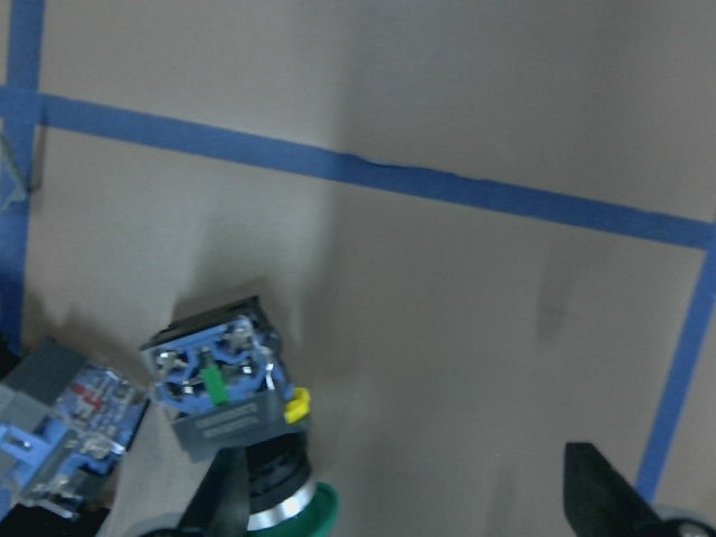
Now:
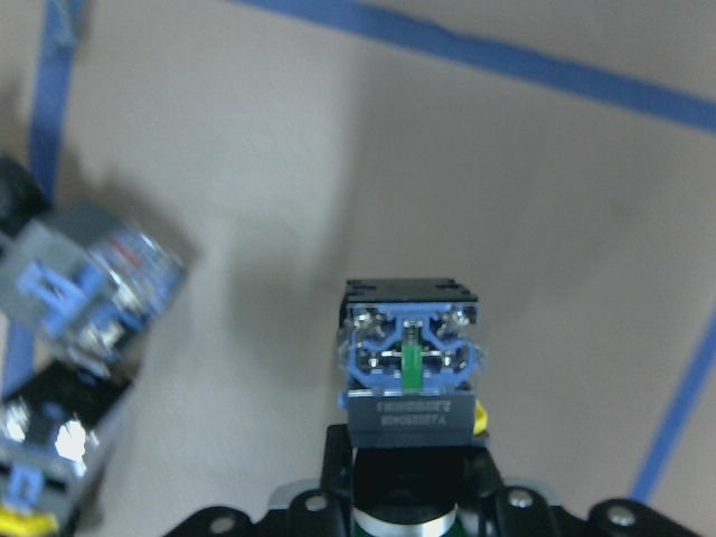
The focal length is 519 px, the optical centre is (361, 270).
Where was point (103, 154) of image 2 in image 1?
[64, 294]
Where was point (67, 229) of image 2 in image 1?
[28, 382]
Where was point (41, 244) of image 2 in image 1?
[3, 401]
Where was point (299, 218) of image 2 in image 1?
hidden
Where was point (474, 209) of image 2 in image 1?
[413, 312]
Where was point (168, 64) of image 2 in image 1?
[118, 209]
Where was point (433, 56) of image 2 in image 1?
[360, 182]
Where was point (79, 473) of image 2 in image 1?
out of view
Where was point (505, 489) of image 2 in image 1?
on the gripper
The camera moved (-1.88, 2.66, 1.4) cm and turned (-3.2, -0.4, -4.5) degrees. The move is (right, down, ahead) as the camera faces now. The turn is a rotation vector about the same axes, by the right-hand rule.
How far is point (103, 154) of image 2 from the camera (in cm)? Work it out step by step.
In image 1: (64, 294)
Lens distortion: small
With the camera's turn undone = (64, 294) rotated by (3.2, 0.4, 4.5) degrees = (69, 242)
Shift in y = 242 - 154 = 88 px
Pixels from centre = 242 - 270 = -28 px
Depth = (focal length × move down - pixels from centre × move ahead) / shift = (519 × 2.66 - (-28) × 1.4) / 88 = (1380.54 - (-39.2)) / 88 = 1419.74 / 88 = 16.1 cm
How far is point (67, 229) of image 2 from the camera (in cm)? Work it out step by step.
In image 1: (28, 382)
Lens distortion: small
With the camera's turn undone = (28, 382) rotated by (3.2, 0.4, 4.5) degrees = (30, 326)
Shift in y = 326 - 229 = 97 px
Pixels from centre = 326 - 270 = 56 px
Depth = (focal length × move down - pixels from centre × move ahead) / shift = (519 × 2.66 - 56 × 1.4) / 97 = (1380.54 - 78.4) / 97 = 1302.14 / 97 = 13.4 cm
